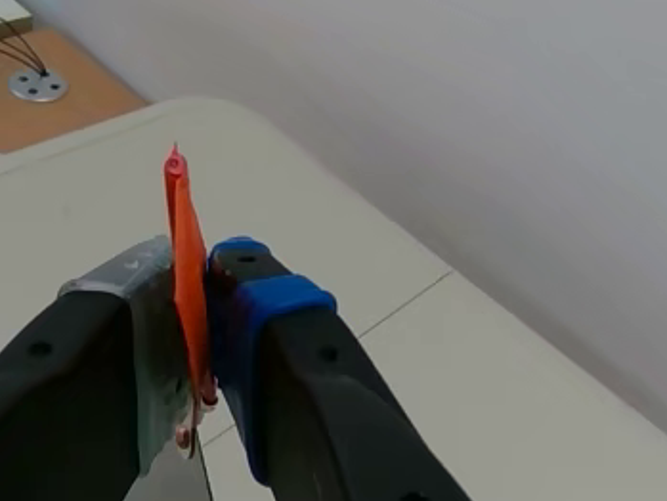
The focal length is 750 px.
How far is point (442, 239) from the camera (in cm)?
74.4
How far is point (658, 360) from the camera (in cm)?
63.0
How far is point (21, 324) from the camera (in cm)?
44.7
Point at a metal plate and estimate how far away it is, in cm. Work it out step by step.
Pixel: (27, 85)
Edge pixels: (8, 86), (67, 86)
Size in pixels = 67 - 8 = 59 px
Actual size ~ 7.5 cm
Depth = focal length * actual size / size in pixels = 750 * 7.5 / 59 = 95.3 cm
